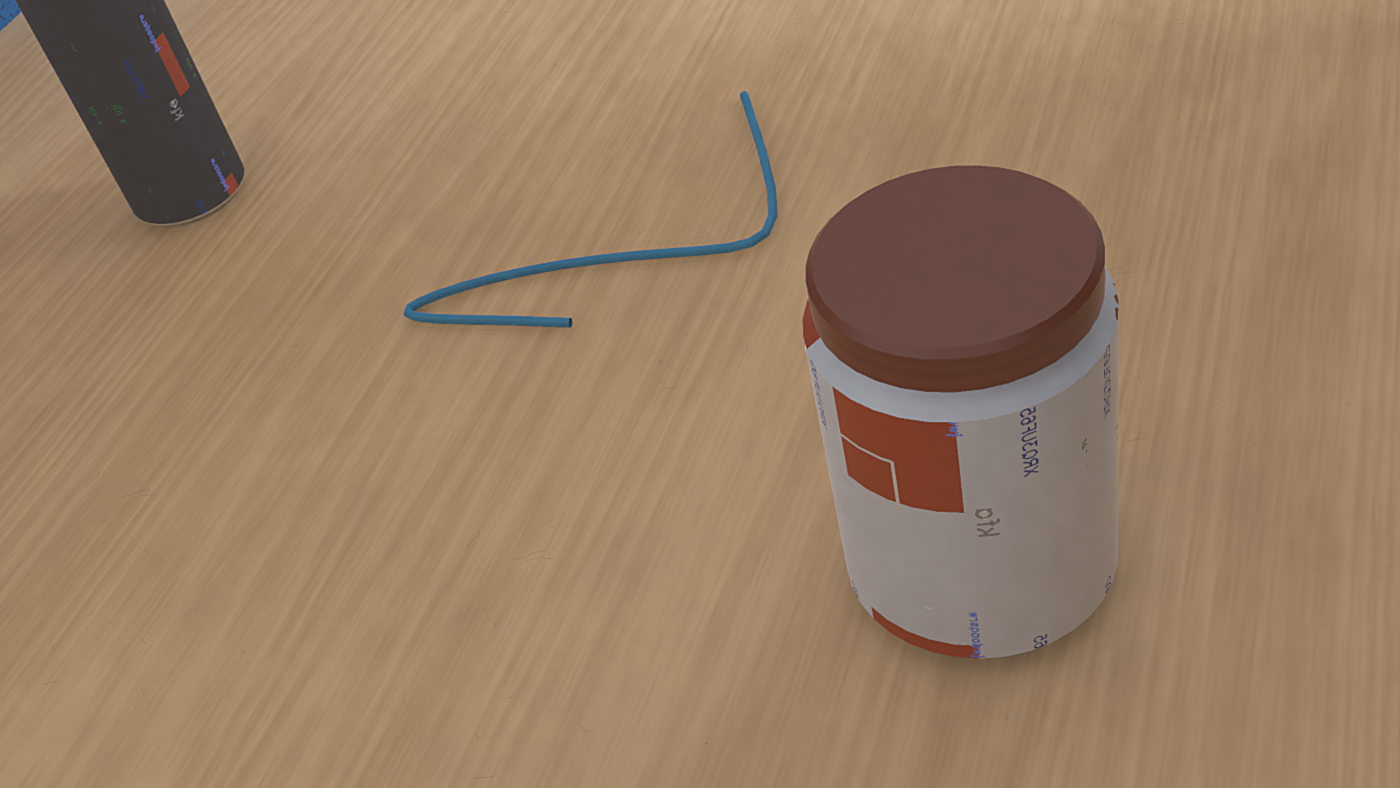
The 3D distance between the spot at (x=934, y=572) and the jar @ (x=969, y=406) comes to 6.4 centimeters.
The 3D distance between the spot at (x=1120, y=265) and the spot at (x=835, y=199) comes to 11.8 centimeters.
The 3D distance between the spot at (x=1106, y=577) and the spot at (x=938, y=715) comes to 6.3 centimeters.
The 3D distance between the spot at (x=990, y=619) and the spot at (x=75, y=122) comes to 56.1 centimeters.
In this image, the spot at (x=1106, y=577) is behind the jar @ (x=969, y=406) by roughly 7.0 centimeters.
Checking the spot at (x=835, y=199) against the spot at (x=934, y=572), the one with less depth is the spot at (x=934, y=572).
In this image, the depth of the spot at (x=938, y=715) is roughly 43.7 centimeters.
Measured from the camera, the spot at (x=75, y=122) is 77.4 centimeters away.
